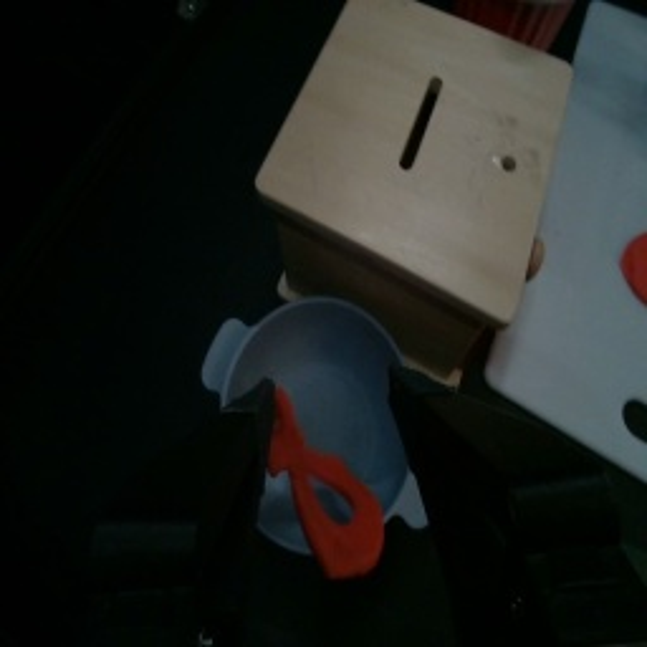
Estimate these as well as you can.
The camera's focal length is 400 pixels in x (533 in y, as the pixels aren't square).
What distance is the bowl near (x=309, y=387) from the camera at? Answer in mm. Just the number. 307
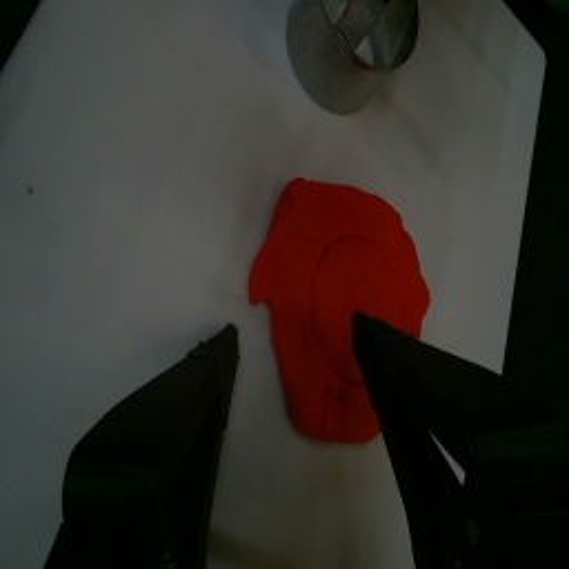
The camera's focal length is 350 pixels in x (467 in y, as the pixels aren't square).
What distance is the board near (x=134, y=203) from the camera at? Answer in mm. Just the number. 143
